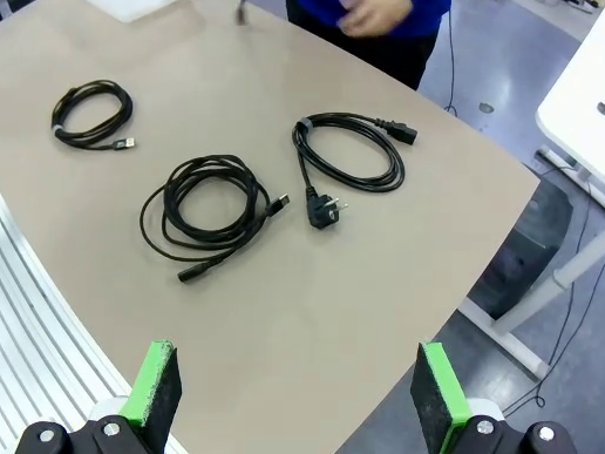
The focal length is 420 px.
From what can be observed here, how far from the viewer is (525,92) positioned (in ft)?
6.725

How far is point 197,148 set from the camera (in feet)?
1.918

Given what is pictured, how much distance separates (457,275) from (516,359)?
105.8 cm

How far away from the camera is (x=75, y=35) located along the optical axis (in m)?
0.753

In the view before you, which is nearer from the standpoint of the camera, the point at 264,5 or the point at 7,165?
the point at 7,165

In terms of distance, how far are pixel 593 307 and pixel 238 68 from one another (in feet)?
5.182

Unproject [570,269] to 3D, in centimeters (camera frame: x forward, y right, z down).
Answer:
(92.0, 66.8, 9.9)

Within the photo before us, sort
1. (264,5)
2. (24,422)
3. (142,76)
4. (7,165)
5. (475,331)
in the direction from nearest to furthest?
1. (24,422)
2. (7,165)
3. (142,76)
4. (475,331)
5. (264,5)

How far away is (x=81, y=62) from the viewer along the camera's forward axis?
0.699m

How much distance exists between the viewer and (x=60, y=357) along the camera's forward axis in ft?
1.839

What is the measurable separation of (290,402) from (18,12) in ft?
3.668

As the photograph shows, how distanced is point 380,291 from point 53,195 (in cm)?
46.3

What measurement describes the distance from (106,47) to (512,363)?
4.913 feet

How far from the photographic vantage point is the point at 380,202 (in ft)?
1.802

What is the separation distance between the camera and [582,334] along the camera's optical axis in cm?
136.0

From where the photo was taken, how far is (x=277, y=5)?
2378 millimetres

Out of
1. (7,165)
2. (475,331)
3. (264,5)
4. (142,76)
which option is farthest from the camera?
(264,5)

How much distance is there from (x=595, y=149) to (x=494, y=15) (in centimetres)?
238.1

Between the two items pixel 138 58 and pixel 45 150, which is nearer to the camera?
pixel 45 150

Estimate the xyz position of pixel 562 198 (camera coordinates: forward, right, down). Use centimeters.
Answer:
(115.2, 79.9, -9.2)

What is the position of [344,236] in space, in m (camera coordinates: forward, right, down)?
(0.521, 0.051, 0.011)

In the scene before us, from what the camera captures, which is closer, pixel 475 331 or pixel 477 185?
pixel 477 185

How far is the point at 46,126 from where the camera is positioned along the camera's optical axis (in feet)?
2.001
